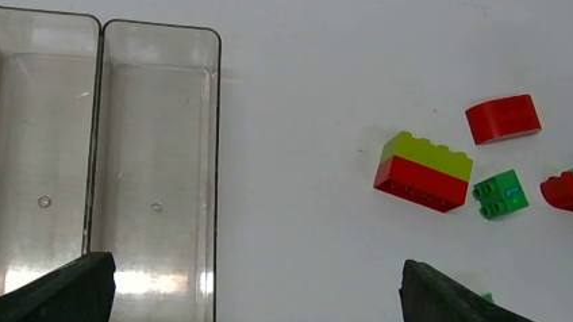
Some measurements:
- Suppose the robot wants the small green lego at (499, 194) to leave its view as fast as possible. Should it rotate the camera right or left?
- Left
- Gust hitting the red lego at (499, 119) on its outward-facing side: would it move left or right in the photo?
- Left
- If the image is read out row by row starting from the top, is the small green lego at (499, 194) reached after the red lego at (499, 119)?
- Yes
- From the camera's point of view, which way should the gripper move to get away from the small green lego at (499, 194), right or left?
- Left
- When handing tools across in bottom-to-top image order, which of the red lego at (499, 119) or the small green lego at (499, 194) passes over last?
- The red lego
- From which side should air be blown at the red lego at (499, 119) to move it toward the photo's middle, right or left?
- Right
